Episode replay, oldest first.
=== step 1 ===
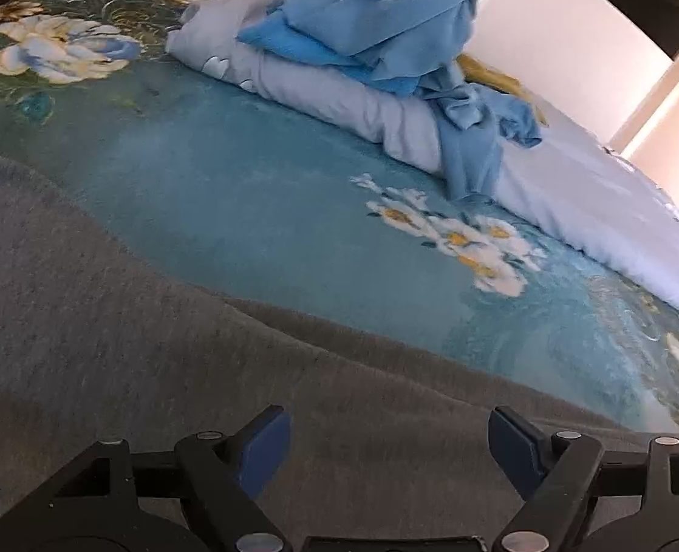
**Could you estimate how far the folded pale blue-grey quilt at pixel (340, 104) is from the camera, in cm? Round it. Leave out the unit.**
44

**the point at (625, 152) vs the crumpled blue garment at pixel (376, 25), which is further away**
point at (625, 152)

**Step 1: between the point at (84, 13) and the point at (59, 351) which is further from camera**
point at (84, 13)

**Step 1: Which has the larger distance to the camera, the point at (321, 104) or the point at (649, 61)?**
point at (649, 61)

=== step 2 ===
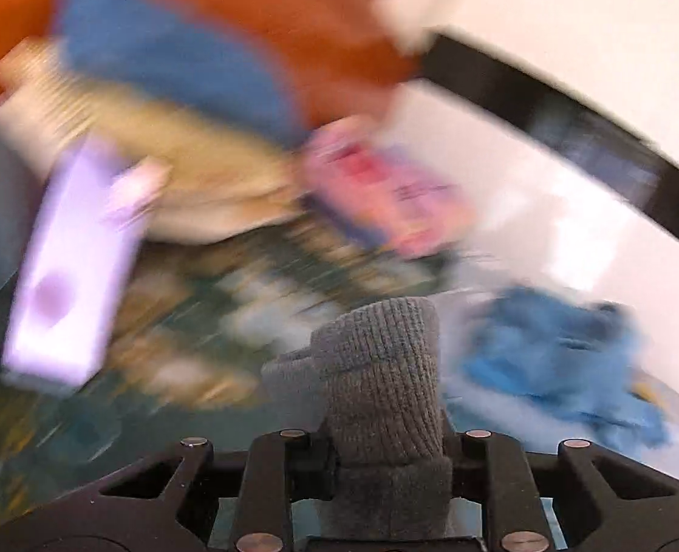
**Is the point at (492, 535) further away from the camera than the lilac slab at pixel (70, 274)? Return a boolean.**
False

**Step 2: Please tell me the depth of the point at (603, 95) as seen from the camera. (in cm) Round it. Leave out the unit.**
158

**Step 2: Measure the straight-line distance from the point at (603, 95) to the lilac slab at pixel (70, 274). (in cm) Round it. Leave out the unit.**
199

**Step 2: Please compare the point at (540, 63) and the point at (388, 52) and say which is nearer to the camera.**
point at (388, 52)

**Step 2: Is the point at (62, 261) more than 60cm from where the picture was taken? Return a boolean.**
False

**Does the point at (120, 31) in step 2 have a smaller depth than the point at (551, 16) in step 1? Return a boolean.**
True

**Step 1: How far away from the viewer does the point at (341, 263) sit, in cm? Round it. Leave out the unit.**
31

